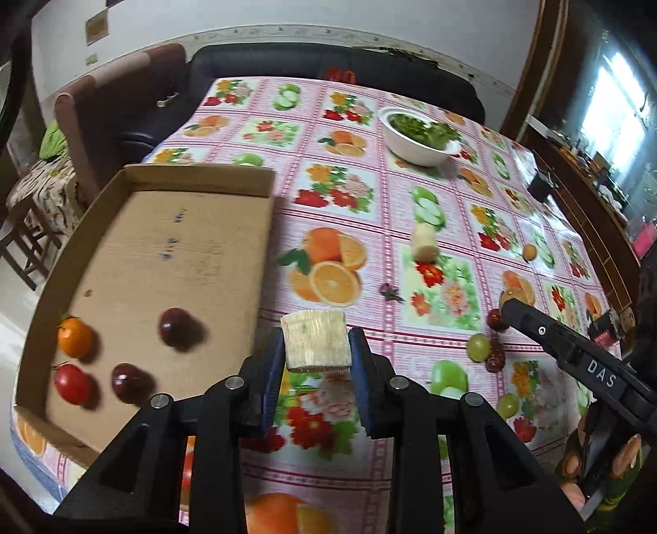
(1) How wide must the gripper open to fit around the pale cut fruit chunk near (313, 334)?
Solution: 28 mm
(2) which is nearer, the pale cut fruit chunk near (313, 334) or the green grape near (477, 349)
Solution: The pale cut fruit chunk
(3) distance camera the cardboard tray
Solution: 224 mm
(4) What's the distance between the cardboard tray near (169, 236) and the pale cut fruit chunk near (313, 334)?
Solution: 197 mm
